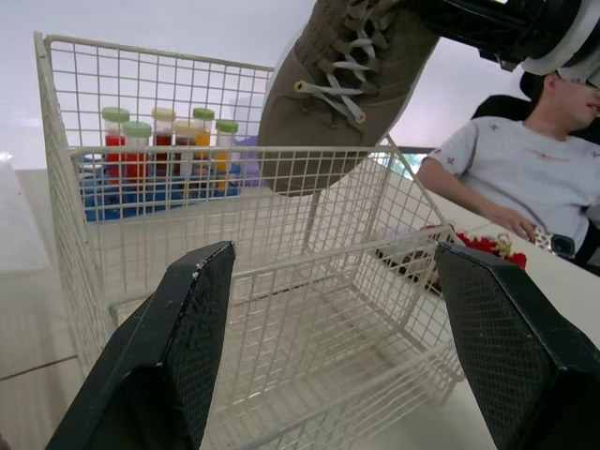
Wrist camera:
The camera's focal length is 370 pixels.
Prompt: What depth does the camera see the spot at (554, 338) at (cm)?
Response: 6.0 centimeters

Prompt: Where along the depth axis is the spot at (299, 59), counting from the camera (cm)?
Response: 24.2 centimeters

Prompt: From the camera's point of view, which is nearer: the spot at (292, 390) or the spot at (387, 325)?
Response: the spot at (292, 390)

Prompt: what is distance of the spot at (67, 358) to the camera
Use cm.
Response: 28.8 centimeters

